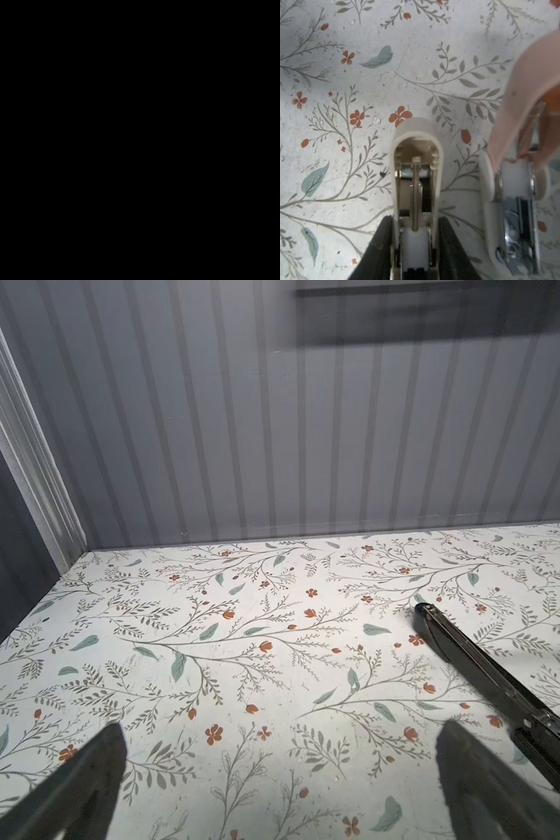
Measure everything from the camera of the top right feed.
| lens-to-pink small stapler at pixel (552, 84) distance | 1.5 inches |
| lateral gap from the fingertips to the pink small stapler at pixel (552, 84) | Right: 1.3 inches |
